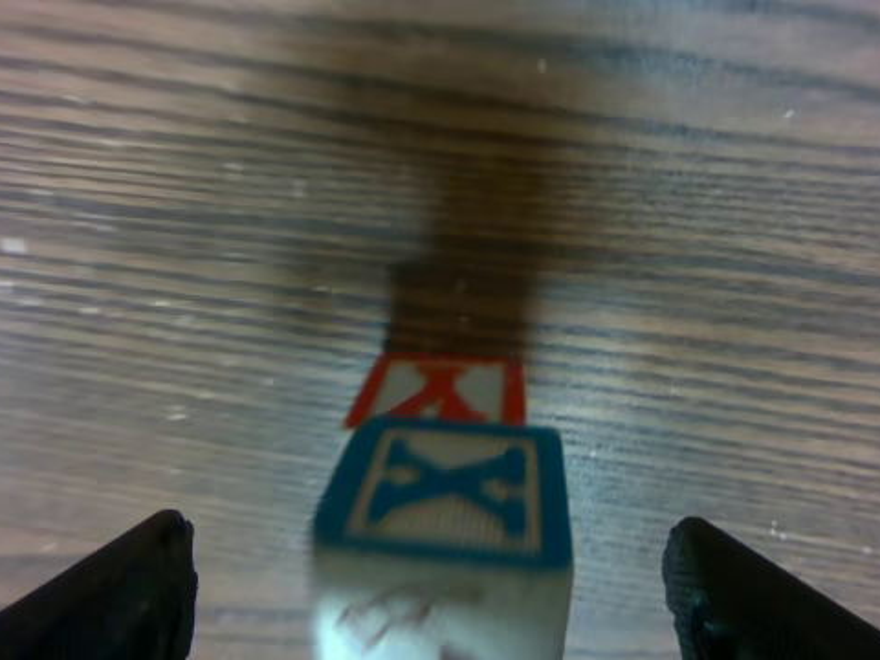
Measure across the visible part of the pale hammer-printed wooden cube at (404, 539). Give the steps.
Physical span ≈ 3.0 cm
Edges: (314, 539), (571, 539)
Apparent span = 571 - 314 = 257 px
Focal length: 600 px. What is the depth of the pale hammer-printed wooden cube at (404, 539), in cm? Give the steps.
Distance from the camera = focal length * physical span / apparent span = 600 * 3.0 / 257 = 7.0 cm
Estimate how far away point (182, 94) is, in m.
0.108
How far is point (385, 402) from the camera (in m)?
0.102
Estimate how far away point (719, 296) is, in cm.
11.0
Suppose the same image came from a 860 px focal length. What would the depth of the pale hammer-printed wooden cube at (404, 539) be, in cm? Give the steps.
Distance from the camera = focal length * physical span / apparent span = 860 * 3.0 / 257 = 10.0 cm
